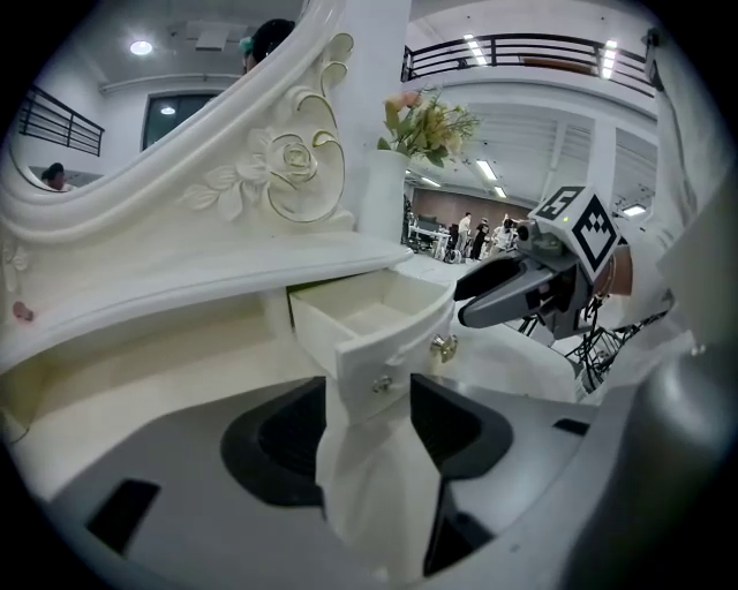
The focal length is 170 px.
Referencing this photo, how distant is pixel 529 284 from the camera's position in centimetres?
12.3

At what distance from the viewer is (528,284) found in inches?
4.89

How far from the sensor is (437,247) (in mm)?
4485

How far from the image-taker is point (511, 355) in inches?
7.51

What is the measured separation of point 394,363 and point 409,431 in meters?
0.058

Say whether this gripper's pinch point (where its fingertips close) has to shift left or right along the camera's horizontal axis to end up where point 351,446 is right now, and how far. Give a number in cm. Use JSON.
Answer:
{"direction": "left", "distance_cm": 2.0}

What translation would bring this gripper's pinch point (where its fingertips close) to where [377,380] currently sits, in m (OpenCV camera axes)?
(-0.002, 0.005, -0.002)

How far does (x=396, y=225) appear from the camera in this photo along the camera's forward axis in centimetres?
30.7

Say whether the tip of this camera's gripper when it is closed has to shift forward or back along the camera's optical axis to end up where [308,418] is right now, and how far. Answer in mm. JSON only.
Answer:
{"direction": "back", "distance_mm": 42}

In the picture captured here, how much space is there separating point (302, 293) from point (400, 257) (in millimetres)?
118

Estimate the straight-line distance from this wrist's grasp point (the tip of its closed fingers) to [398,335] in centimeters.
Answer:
3.1

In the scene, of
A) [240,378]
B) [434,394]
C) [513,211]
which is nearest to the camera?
[434,394]

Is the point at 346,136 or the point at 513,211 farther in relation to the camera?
the point at 513,211

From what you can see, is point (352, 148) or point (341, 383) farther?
point (352, 148)

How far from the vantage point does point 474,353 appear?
19.3 cm

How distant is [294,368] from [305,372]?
1.2 cm

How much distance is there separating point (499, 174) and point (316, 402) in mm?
4946

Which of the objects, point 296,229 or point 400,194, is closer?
point 296,229

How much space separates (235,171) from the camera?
142mm

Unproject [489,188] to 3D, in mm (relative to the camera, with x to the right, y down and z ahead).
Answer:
(3100, -2724, 3525)

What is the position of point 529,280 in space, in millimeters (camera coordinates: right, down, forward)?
(149, -12, 126)

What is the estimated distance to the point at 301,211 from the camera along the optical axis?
0.722 feet

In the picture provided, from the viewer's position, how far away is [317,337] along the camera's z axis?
0.455ft

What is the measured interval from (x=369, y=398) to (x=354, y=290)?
124mm

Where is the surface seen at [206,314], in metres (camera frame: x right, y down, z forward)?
(-0.169, 0.021, 0.143)

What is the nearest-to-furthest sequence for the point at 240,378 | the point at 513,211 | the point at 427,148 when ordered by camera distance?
the point at 240,378, the point at 427,148, the point at 513,211

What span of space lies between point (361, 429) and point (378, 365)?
0.053m
